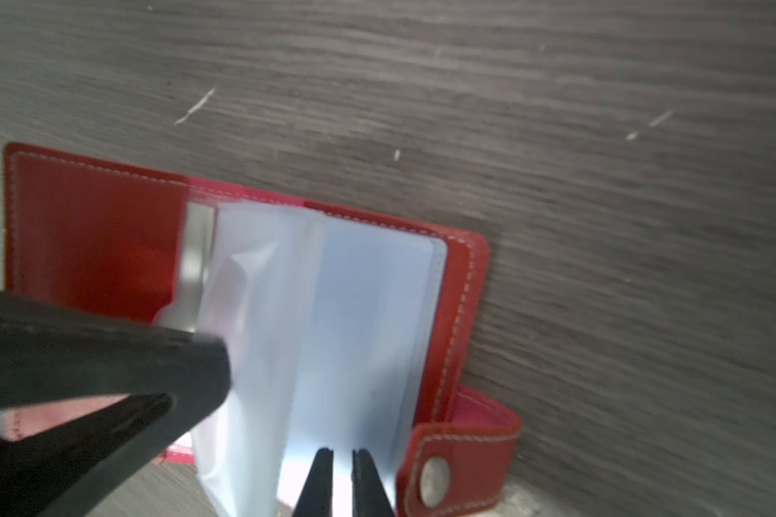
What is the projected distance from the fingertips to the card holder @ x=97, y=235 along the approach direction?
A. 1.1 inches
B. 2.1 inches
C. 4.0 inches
A
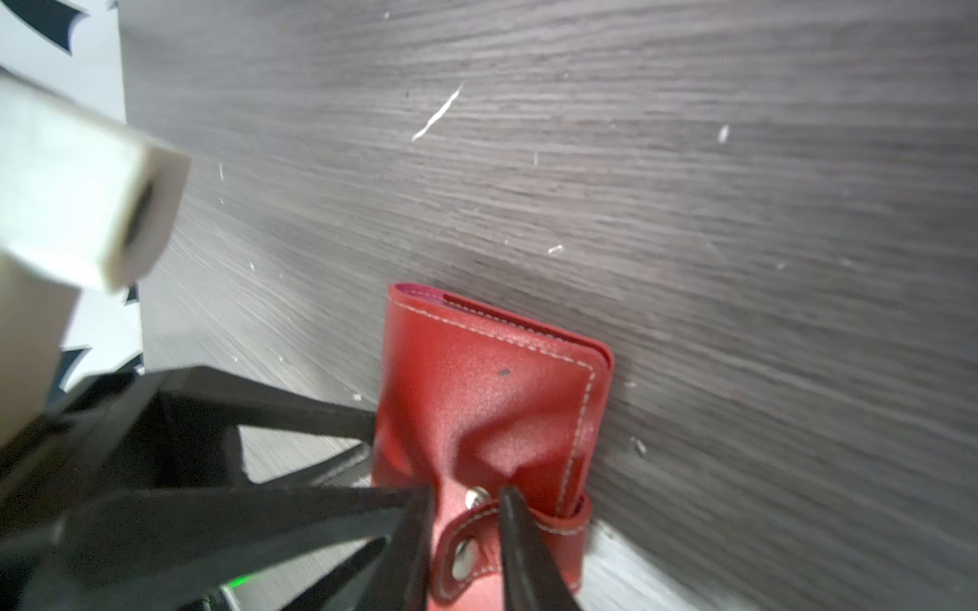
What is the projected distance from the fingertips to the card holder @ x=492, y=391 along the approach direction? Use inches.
0.3 inches
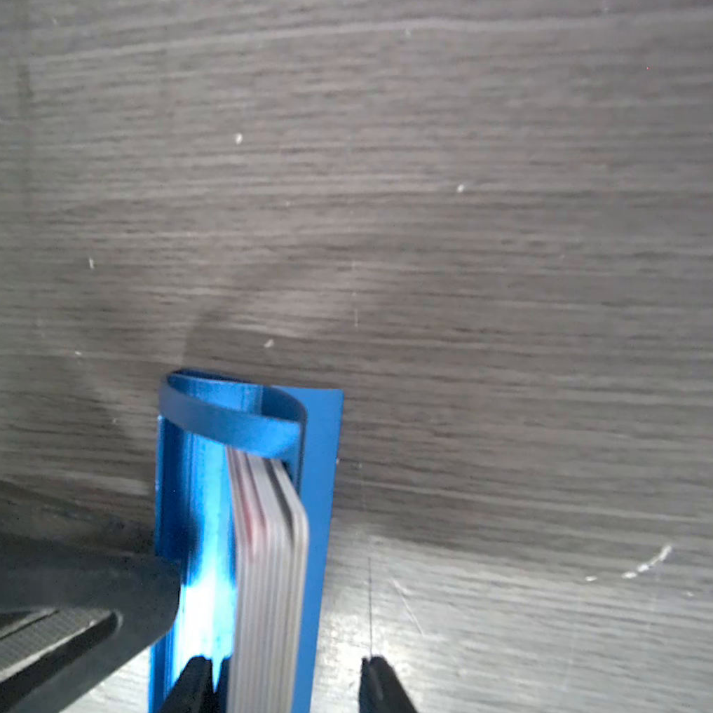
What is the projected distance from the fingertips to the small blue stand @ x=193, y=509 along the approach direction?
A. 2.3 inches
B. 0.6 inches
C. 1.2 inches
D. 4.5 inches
C
